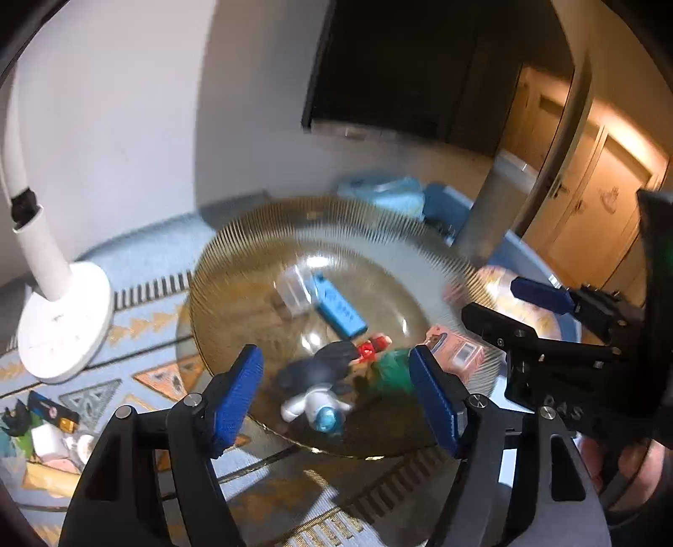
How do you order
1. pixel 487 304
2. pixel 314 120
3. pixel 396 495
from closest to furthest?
pixel 396 495, pixel 314 120, pixel 487 304

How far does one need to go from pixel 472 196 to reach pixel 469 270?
58.7 centimetres

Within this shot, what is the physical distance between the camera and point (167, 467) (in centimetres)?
12.5

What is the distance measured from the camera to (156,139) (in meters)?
0.205

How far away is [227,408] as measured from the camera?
74 millimetres

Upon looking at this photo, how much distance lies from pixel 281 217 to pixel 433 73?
254 mm

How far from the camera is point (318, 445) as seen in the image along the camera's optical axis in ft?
0.400

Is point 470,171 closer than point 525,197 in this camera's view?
No

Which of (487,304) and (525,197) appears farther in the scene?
(525,197)

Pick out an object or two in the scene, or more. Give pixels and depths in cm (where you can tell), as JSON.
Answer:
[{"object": "clear cup", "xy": [294, 290]}, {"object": "blue block", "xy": [338, 309], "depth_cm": 25.3}, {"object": "big amber glass plate", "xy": [235, 248]}]

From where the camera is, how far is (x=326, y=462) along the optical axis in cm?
16.3

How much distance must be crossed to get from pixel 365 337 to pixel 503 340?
0.497ft

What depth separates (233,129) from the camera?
0.255 meters

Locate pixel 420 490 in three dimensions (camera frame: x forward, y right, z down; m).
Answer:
(0.151, 0.071, 0.171)

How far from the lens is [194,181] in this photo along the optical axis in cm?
27.3

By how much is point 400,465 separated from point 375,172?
43.4cm

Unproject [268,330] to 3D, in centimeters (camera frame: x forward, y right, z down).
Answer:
(23.4, -6.1, 4.6)

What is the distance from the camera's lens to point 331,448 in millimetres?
120
